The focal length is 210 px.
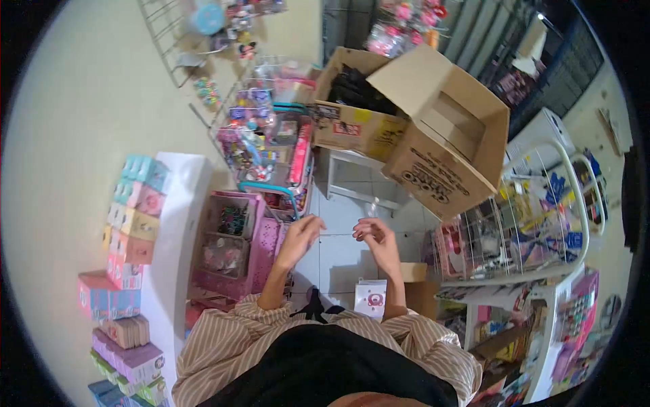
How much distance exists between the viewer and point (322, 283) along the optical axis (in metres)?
1.287

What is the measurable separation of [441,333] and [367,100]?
0.718 metres

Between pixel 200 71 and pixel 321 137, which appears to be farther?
pixel 321 137

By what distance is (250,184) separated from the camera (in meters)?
0.794

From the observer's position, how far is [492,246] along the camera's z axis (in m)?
0.666

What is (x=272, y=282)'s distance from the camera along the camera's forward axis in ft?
1.158

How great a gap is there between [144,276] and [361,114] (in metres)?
0.714

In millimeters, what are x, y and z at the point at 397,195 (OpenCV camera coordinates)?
(577, -23, 1491)

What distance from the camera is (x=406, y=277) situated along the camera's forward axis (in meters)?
0.958

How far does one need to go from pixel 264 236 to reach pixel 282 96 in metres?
0.657

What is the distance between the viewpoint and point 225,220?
1.875ft

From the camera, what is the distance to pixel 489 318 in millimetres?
576

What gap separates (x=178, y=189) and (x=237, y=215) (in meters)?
0.241

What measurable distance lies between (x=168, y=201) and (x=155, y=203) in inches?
1.17

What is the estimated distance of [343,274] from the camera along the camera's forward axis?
135.0 cm

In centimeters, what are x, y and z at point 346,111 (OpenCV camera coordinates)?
(8.1, -27.4, 61.3)

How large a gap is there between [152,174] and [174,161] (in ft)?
0.282

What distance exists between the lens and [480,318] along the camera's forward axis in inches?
24.02

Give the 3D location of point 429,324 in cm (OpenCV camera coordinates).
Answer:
(18.8, 21.6, 27.5)
